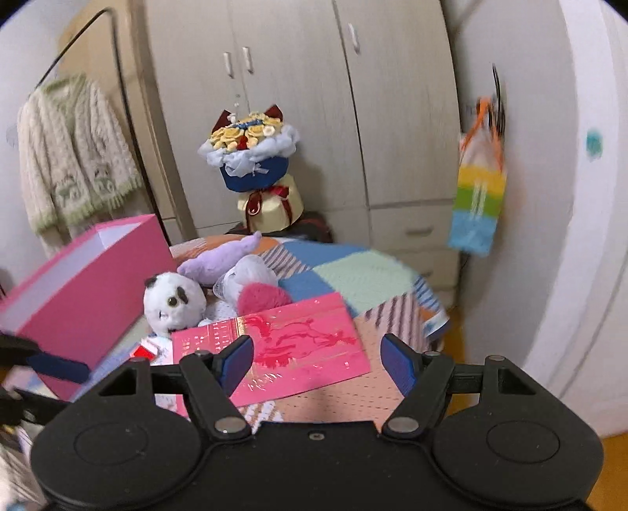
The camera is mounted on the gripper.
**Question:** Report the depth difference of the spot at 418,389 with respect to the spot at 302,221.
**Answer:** Close to -33.9in.

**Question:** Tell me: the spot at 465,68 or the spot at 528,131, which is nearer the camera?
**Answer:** Closer: the spot at 528,131

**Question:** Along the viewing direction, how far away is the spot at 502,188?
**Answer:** 18.6in.

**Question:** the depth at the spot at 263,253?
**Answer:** 19.5in or so.

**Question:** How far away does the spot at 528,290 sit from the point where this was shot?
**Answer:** 18.3in from the camera.

